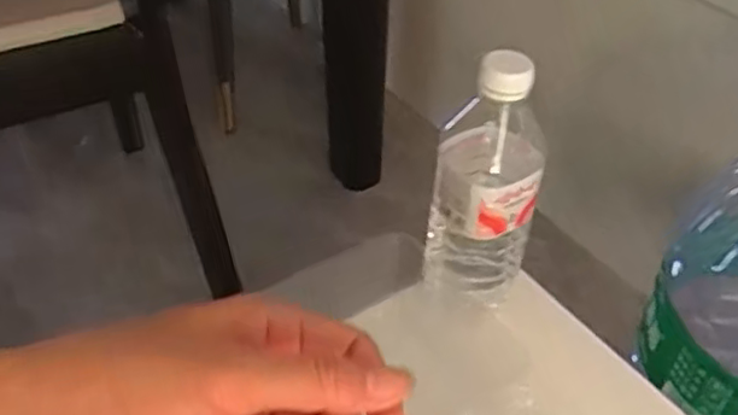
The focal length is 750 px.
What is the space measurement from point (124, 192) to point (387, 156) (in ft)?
1.533

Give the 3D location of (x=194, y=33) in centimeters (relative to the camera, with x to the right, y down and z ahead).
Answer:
(-28.5, -28.5, 122.7)

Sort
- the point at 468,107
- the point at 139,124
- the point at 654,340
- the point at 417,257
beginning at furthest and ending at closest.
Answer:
the point at 139,124, the point at 654,340, the point at 417,257, the point at 468,107

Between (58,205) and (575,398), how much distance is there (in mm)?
1029

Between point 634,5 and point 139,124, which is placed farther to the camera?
point 139,124

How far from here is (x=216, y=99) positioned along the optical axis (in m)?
1.222

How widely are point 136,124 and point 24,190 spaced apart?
294 mm

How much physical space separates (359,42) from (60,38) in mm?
530

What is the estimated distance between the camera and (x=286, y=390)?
9.66 inches

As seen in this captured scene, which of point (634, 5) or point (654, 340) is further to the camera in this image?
point (634, 5)

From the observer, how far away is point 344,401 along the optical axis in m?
0.251

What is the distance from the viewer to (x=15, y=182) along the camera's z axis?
4.162ft

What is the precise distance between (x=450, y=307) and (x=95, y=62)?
36.5cm

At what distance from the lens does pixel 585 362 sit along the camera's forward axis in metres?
0.600

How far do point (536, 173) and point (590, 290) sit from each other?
0.572m

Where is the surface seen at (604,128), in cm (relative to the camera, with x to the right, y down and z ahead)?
(30.8, -10.3, 97.9)

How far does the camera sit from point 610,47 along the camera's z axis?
3.050 ft

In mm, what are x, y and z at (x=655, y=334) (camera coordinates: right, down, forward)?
(268, 119, 702)

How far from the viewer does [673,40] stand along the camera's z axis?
0.868 m

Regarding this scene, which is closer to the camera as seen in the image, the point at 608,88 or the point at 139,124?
the point at 608,88

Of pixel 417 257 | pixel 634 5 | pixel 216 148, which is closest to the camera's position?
pixel 417 257

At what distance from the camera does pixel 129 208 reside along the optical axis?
1.332m

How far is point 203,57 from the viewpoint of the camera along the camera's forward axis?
1.192 metres
